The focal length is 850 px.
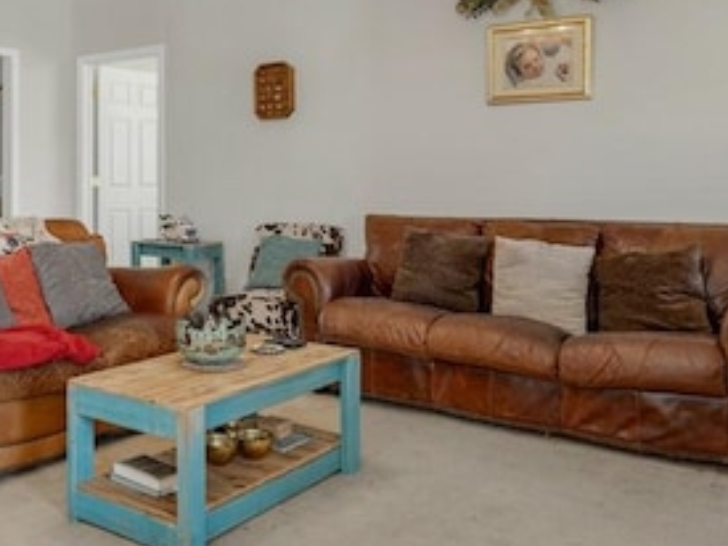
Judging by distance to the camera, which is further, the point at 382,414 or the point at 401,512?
the point at 382,414

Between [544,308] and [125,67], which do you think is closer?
[544,308]

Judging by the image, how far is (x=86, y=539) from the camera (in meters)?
2.53

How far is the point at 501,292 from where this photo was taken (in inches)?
166

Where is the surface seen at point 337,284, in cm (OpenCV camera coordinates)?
(-15, 6, 446)

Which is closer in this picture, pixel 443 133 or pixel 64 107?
pixel 443 133

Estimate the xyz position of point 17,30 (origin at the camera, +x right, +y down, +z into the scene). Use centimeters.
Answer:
(-261, -183, 598)

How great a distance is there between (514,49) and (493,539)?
2837 mm

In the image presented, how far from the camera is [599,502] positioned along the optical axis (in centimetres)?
317

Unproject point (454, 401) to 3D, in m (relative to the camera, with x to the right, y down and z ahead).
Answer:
(0.38, 0.57, 4.04)

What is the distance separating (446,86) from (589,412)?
6.79ft

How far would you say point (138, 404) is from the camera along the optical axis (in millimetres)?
2483

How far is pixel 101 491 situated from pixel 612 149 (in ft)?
10.2

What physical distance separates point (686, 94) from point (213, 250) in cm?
301

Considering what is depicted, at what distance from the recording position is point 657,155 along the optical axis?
4469mm

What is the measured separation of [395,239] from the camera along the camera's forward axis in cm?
479

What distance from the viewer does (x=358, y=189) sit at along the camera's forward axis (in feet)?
17.3

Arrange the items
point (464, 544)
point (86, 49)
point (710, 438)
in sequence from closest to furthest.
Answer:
1. point (464, 544)
2. point (710, 438)
3. point (86, 49)

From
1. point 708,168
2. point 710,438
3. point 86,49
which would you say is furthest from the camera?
point 86,49

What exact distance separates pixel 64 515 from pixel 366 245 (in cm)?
261

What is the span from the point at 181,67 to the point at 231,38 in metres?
0.48

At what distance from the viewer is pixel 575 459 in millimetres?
3623

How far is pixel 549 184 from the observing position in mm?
4729
